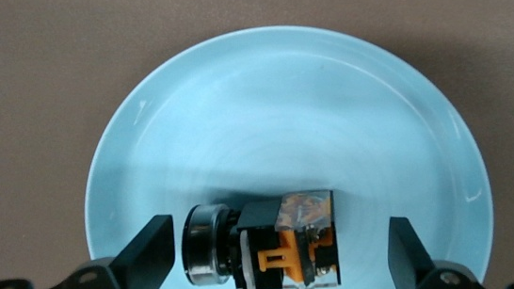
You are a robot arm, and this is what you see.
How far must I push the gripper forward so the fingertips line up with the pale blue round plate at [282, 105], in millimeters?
13 millimeters
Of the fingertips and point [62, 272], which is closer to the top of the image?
the fingertips
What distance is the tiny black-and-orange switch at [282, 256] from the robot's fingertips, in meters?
0.013 meters
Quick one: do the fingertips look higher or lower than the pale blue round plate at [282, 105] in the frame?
lower
